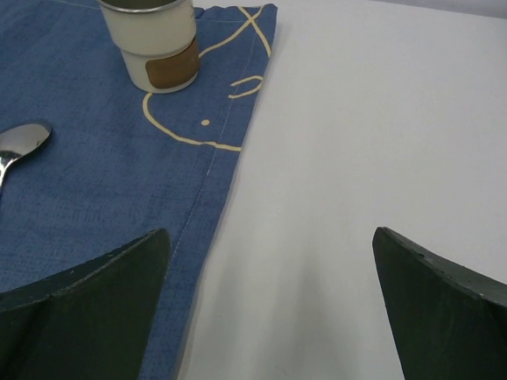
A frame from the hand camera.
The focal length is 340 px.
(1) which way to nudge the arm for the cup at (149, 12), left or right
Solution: Looks like left.
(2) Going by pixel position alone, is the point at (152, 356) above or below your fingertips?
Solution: The point at (152, 356) appears below the fingertips in the picture.
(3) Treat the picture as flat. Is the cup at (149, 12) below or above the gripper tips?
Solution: In the picture, the cup at (149, 12) is above the gripper tips.
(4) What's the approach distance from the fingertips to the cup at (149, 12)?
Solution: 0.181 metres ahead.
